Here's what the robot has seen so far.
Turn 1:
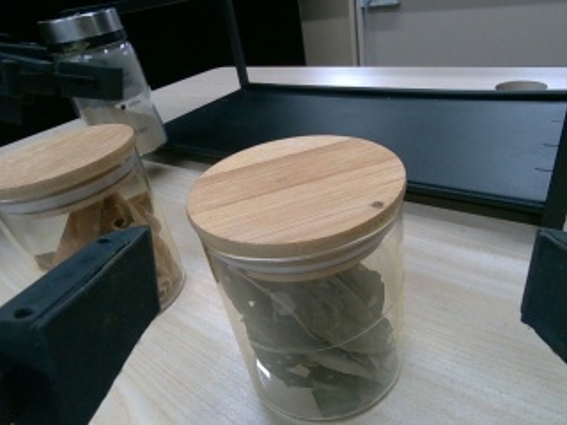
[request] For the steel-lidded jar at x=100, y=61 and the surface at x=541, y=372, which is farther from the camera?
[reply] the steel-lidded jar at x=100, y=61
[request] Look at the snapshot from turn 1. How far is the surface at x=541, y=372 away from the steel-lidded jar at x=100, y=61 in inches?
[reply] 14.1 inches
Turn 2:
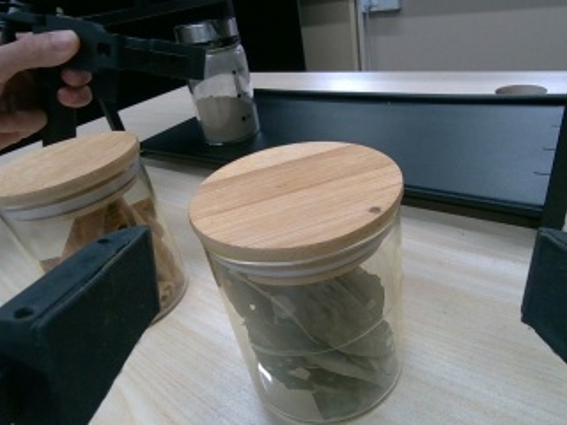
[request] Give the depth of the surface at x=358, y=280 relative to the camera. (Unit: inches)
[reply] 4.9 inches
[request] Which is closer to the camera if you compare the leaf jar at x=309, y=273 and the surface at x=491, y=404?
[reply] the leaf jar at x=309, y=273
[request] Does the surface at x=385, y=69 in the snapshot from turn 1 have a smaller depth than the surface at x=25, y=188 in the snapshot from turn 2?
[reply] no
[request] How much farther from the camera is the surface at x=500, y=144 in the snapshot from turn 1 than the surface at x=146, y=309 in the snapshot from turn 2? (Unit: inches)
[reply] 8.5 inches
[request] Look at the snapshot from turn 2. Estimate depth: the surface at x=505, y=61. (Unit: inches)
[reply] 59.7 inches
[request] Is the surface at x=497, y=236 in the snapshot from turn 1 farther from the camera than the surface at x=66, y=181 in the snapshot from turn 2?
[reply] yes
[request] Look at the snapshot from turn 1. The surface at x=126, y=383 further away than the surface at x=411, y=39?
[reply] no
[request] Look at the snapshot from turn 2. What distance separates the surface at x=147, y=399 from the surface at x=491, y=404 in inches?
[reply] 5.9 inches
